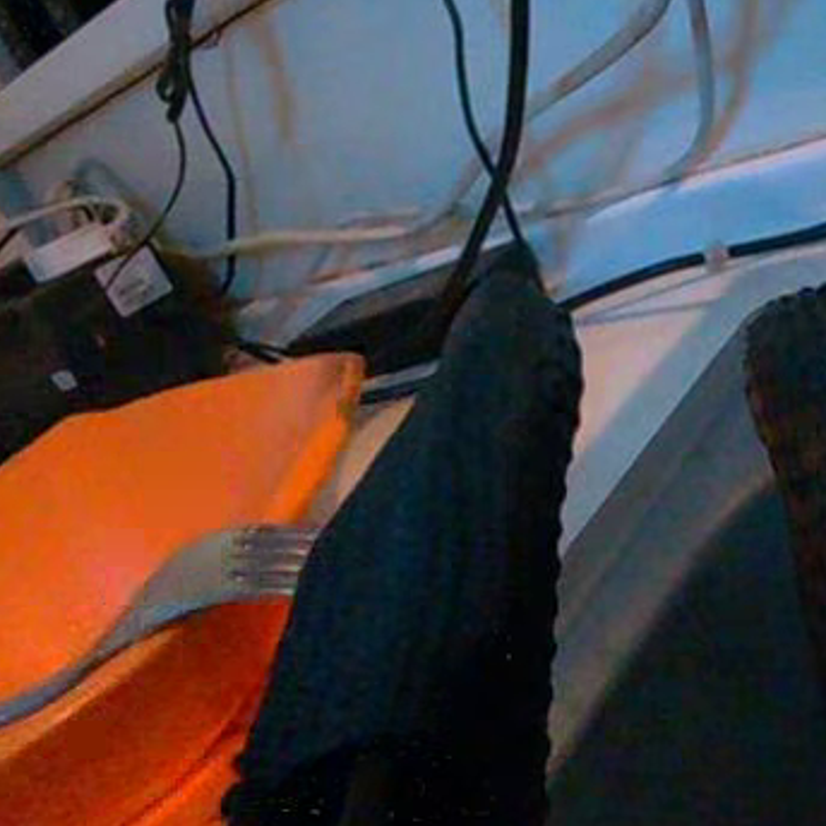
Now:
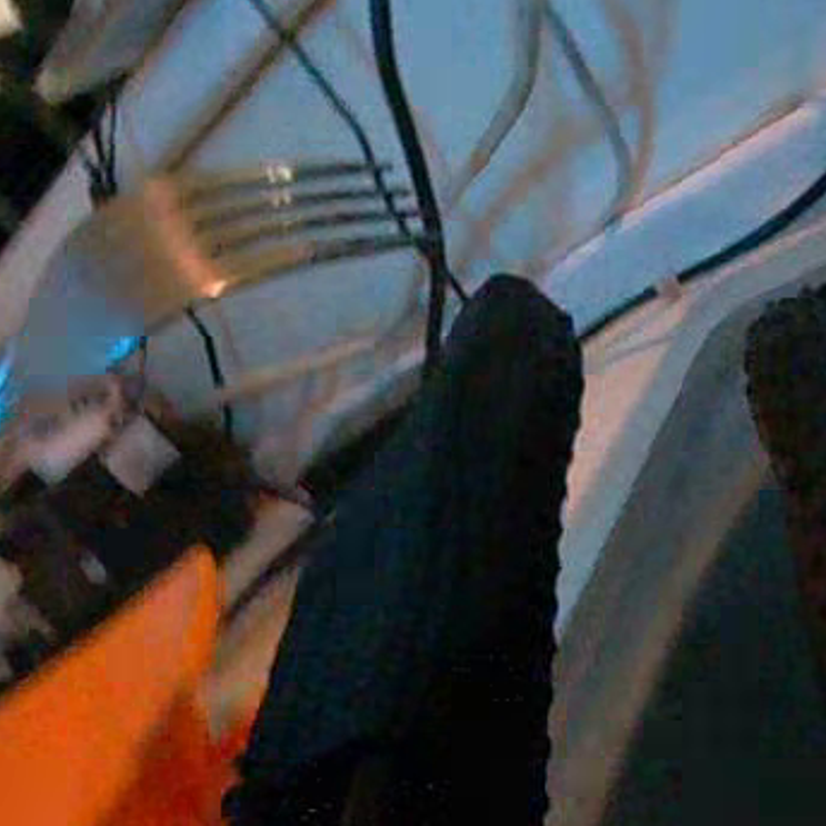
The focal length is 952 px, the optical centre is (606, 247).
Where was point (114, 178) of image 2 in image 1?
[190, 9]
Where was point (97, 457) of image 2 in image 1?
[91, 269]
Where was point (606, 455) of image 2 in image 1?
[622, 397]
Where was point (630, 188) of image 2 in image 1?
[701, 152]
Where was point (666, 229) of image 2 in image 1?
[725, 201]
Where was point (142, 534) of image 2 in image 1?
[117, 359]
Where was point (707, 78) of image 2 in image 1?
[811, 66]
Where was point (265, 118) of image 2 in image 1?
out of view
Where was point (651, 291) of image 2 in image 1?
[699, 257]
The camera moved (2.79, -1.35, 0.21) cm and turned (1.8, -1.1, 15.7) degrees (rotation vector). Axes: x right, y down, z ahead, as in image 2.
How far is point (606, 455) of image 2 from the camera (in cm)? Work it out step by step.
Same point in image 1: (622, 397)
Lens distortion: small
Corrected for the turn = (622, 397) rotated by (-1.8, 1.1, -15.7) degrees = (685, 415)
Disparity in x = 685 − 606 = 79 px
Pixels from centre = 685 − 606 = 79 px
Depth = (focal length × move right − pixels from centre × move ahead) / disparity = (952 × 2.79 − 79 × 0.21) / 79 = (2656.08 − 16.59) / 79 = 2639.49 / 79 = 33.4 cm
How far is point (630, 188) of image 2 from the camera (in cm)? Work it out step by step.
Same point in image 1: (701, 152)
Lens distortion: small
Corrected for the turn = (701, 152) rotated by (-1.8, 1.1, -15.7) degrees = (694, 157)
Disparity in x = 694 − 630 = 64 px
Pixels from centre = 694 − 606 = 88 px
Depth = (focal length × move right − pixels from centre × move ahead) / disparity = (952 × 2.79 − 88 × 0.21) / 64 = (2656.08 − 18.48) / 64 = 2637.6 / 64 = 41.2 cm
